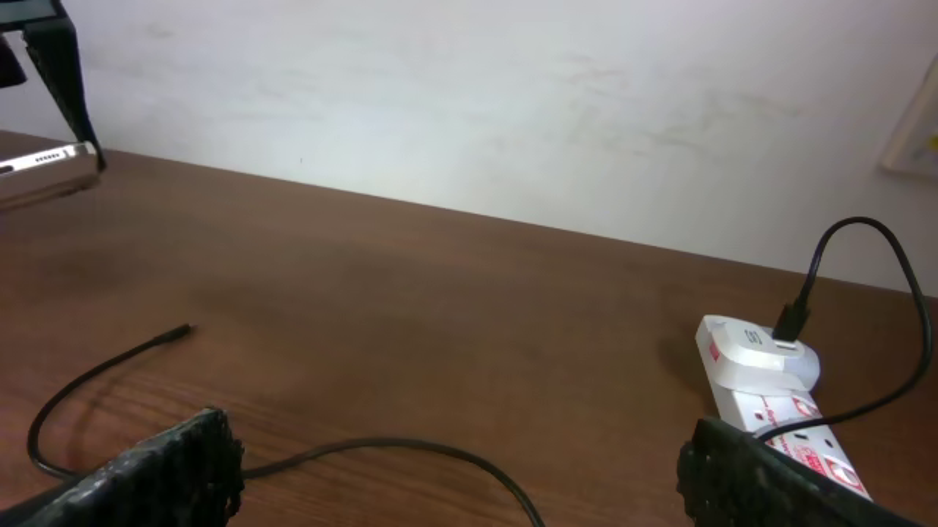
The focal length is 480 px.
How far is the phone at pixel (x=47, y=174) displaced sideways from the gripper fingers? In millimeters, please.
Left: 202mm.

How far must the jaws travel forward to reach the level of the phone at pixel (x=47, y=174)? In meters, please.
0.151m.

